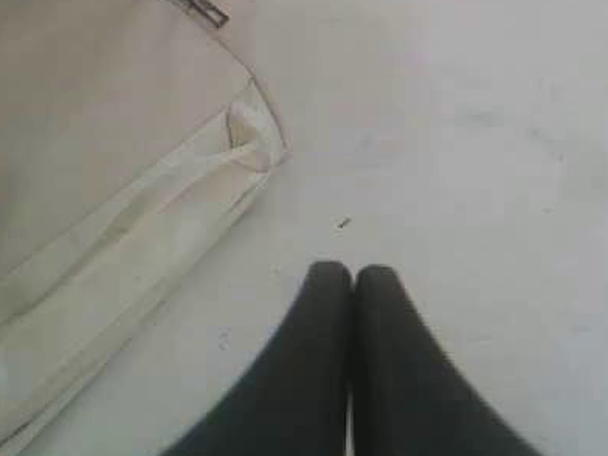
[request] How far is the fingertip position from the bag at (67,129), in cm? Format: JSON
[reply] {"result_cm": 19.2}
